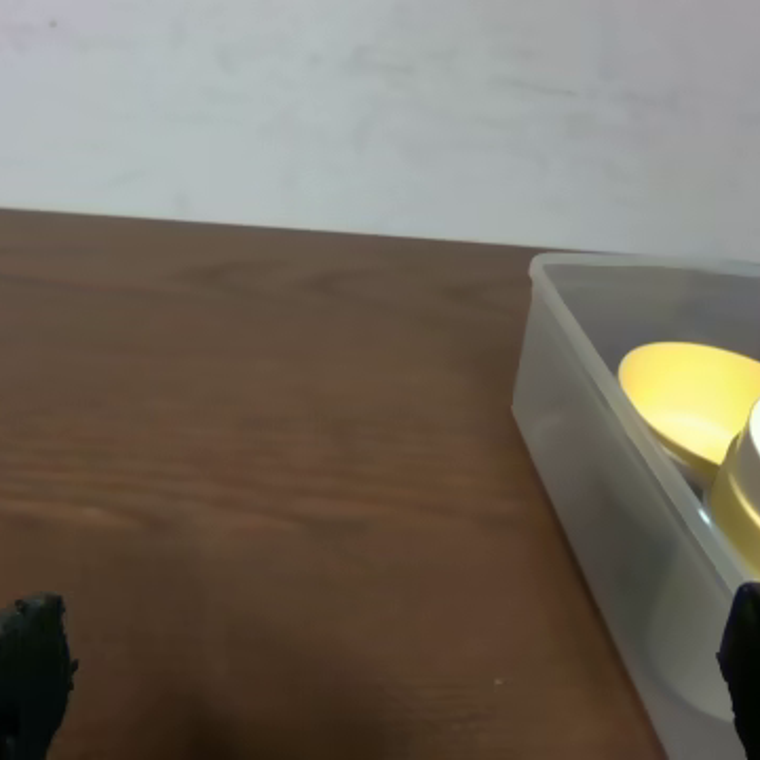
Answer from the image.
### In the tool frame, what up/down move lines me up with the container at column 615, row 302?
The TCP, moving up or down in the gripper's own frame to center on the container at column 615, row 302, needs to go 60 mm down.

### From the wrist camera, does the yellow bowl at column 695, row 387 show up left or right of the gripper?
Looks like right.

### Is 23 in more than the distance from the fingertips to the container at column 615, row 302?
yes

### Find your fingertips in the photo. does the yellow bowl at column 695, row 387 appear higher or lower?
The yellow bowl at column 695, row 387 is higher in the photo.

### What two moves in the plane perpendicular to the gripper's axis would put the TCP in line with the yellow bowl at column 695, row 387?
Move 175 mm to the right and 99 mm down.

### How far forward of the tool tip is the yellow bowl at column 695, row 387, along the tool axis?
About 272 mm.

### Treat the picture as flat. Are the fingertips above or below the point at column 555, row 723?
In the picture, the fingertips are above the point at column 555, row 723.

